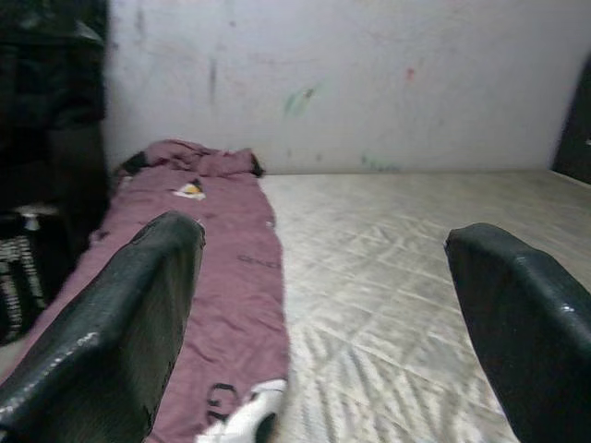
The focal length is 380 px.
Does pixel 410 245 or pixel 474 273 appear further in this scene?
pixel 410 245

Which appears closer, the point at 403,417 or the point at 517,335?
the point at 517,335

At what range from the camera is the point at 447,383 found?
0.574 meters

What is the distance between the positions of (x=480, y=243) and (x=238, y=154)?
1303 millimetres

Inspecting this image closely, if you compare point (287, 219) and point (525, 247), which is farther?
point (287, 219)

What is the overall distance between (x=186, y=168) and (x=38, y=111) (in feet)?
1.555

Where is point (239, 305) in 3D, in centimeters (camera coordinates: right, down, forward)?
(-10.3, 15.9, 68.1)

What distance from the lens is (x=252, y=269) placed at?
2.651ft

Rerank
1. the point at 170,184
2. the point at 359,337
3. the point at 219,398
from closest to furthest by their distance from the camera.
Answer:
the point at 219,398 → the point at 359,337 → the point at 170,184

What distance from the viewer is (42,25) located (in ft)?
3.828

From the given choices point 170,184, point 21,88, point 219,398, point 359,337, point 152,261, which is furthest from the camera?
point 170,184

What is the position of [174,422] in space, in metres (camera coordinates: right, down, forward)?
(-0.155, 0.260, 0.476)

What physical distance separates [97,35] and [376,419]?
1329 mm

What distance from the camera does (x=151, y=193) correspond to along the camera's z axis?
1.129 meters

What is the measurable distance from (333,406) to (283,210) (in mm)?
701

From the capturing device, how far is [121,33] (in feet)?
4.082

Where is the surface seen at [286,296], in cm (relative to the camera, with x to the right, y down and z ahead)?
(-2.0, 16.1, 76.4)

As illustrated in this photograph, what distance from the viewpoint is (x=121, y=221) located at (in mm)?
978

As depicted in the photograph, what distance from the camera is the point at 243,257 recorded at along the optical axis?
0.852 m

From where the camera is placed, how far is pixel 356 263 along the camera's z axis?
88.7 cm

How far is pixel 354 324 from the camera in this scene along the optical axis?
692mm

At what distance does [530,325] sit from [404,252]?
904mm

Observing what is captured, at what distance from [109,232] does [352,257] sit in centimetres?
60.7
